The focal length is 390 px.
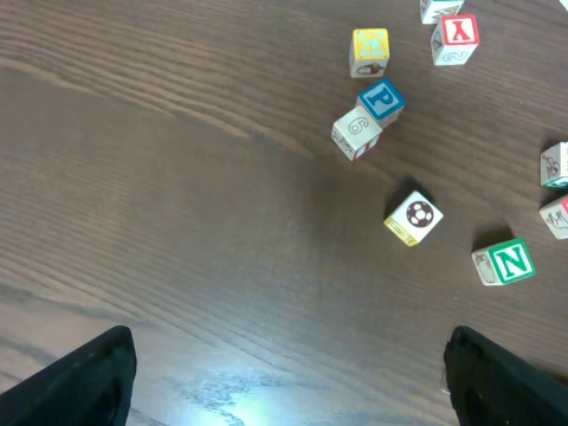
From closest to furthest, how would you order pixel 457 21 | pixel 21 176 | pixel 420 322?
pixel 420 322 < pixel 457 21 < pixel 21 176

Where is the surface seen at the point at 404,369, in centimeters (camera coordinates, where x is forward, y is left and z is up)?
(30.6, -9.6, -12.6)

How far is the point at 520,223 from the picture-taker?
32.5 centimetres

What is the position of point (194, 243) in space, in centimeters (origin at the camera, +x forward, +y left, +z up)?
(33.4, 7.7, -2.6)

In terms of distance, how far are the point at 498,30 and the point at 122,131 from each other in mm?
370

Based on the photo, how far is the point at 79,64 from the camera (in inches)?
14.82

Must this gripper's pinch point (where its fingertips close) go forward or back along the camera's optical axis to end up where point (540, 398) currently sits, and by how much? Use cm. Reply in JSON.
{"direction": "back", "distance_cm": 3.5}

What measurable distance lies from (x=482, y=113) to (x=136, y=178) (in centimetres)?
31.9

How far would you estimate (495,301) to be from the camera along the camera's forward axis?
31.3 centimetres

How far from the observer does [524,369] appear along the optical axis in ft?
0.23

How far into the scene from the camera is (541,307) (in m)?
0.31

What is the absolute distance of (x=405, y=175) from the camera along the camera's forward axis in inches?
13.30

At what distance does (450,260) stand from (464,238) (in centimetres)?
2.3

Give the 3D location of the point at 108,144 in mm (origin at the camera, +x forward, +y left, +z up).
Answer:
(357, 163, 63)

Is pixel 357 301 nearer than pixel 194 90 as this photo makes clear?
Yes

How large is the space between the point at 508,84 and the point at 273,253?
0.27 m

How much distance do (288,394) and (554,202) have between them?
265 millimetres

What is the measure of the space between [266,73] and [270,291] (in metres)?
0.20

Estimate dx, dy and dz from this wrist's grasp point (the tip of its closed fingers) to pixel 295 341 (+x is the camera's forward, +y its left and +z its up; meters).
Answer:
(0.218, -0.010, -0.071)

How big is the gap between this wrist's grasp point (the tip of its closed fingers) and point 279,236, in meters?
0.24

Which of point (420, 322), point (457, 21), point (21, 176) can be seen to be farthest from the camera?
point (21, 176)

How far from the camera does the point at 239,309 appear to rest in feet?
1.05

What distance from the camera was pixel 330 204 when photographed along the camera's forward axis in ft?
1.10

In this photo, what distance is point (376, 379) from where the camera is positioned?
0.30m

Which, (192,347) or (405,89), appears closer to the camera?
(192,347)

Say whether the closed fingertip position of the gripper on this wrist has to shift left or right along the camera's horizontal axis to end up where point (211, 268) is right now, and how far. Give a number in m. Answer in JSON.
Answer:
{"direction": "left", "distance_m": 0.062}

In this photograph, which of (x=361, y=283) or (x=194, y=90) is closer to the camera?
(x=361, y=283)
